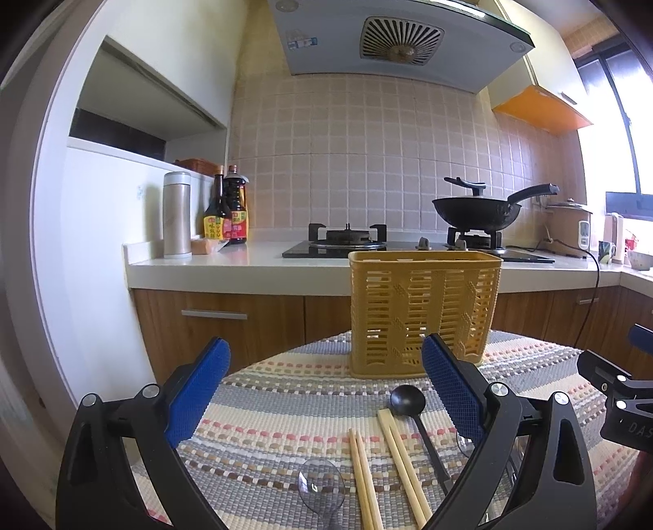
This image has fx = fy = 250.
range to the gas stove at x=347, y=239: 67.1 centimetres
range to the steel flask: 48.6 centimetres
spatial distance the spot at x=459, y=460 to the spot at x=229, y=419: 22.1 centimetres
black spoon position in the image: x=408, y=401
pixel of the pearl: pearl not visible
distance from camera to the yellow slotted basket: 25.7 centimetres
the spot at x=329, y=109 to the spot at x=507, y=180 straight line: 88.3 centimetres
